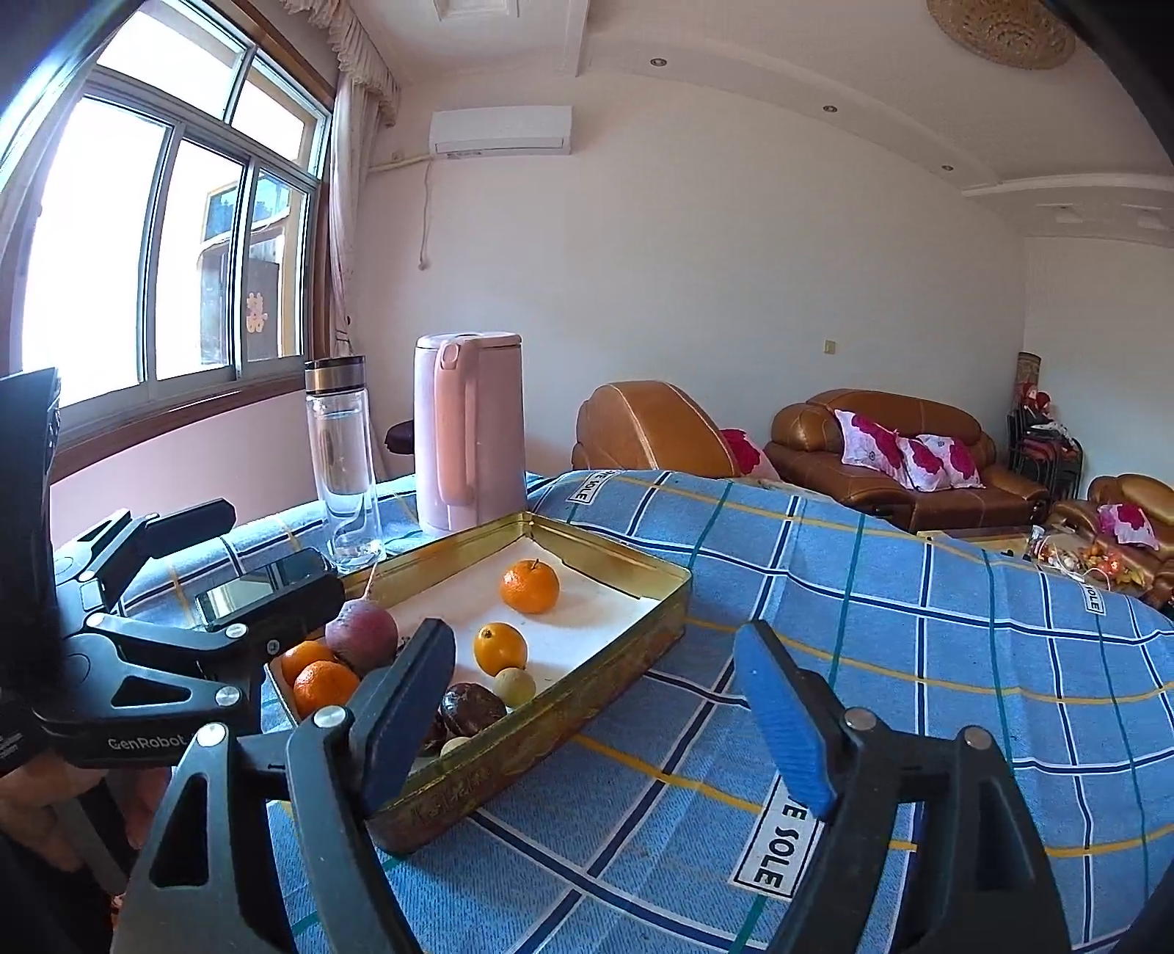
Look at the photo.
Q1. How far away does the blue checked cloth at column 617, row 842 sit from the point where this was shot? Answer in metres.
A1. 0.174 m

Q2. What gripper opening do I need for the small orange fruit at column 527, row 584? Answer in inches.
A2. 1.9 in

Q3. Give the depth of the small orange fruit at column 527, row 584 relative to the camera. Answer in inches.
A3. 13.5 in

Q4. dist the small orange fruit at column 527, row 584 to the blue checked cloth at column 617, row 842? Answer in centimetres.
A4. 20.8 cm

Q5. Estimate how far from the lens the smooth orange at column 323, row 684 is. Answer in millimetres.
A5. 207 mm

